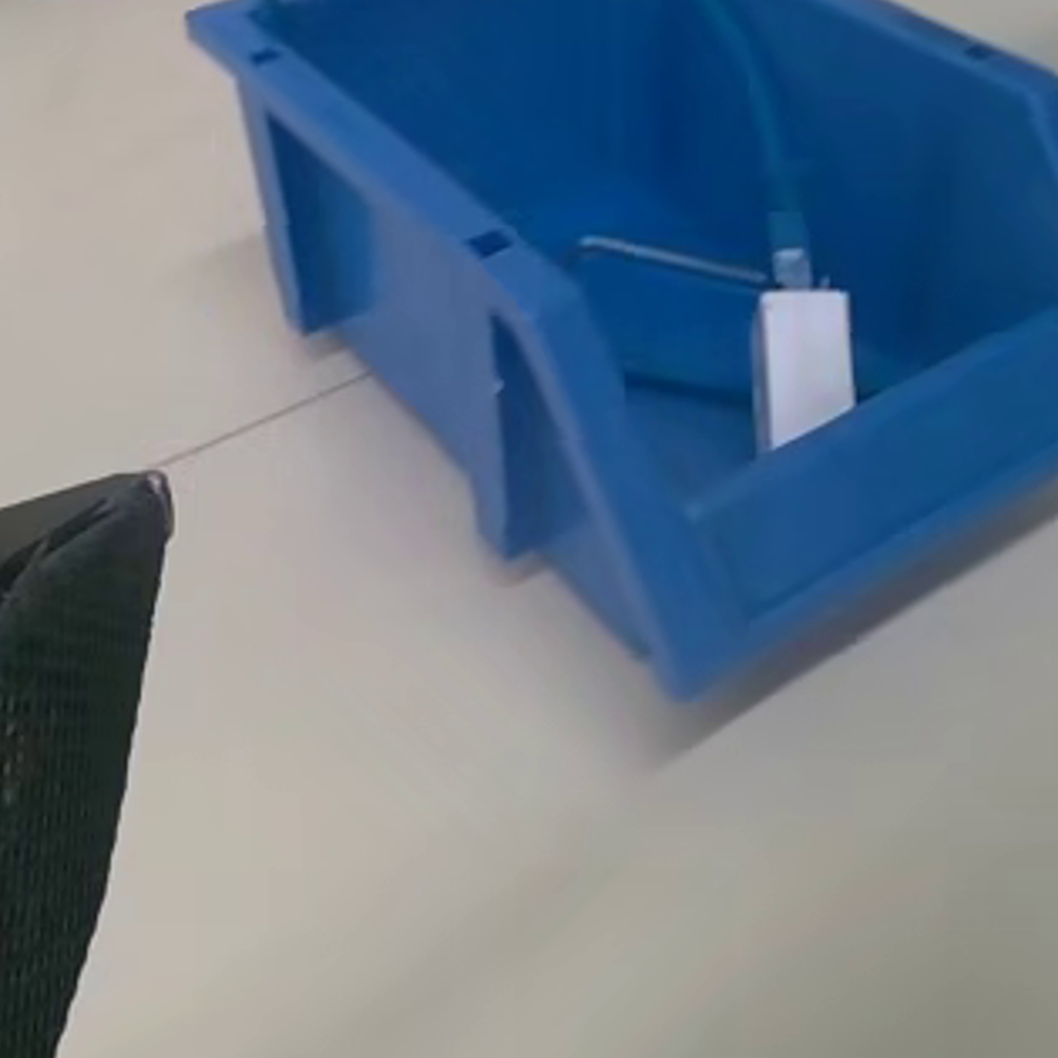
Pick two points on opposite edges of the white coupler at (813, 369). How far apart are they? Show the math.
True size ≈ 2.0 cm
Edge pixels: (758, 371), (852, 368)
Size in the image = sqrt((852 - 758)^2 + (371 - 368)^2) = 94 px
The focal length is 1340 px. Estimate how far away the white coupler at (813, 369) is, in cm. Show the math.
Depth = focal length * true size / size in the image = 1340 * 2.0 / 94 = 28.5 cm
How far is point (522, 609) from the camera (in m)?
0.286
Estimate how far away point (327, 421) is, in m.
0.335
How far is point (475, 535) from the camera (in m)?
0.302
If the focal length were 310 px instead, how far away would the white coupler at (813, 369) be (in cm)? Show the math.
Depth = focal length * true size / size in the image = 310 * 2.0 / 94 = 6.6 cm
